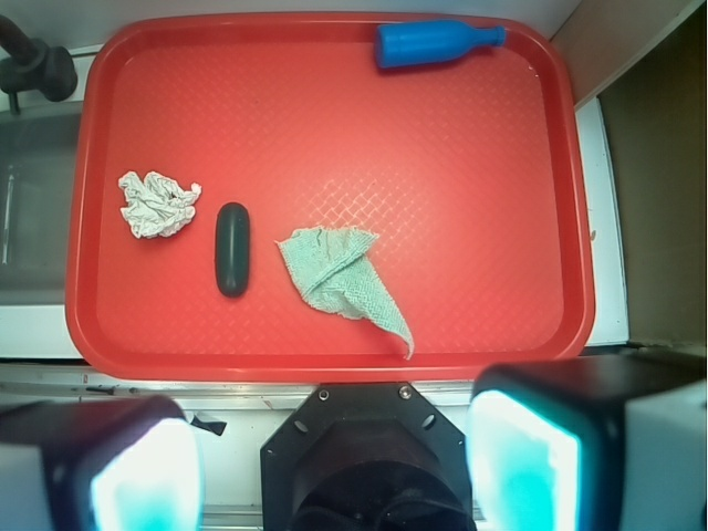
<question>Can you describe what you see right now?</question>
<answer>I see a red tray holding a blue bottle, a crumpled white wad, a dark green rounded cylinder and a pale green cloth, with my gripper at the bottom of the view.</answer>
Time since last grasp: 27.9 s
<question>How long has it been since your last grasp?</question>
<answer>It has been 27.9 seconds since my last grasp.</answer>
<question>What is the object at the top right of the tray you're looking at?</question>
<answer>A blue bottle</answer>
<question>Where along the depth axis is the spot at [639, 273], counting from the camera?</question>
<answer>The spot at [639, 273] sits about 28.9 centimeters away.</answer>
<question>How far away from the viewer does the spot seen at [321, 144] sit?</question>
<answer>Somewhere near 29.6 centimeters.</answer>
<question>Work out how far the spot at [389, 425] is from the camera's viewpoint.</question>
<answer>Roughly 24.4 centimeters.</answer>
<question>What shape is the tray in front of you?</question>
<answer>A rectangle with rounded corners</answer>
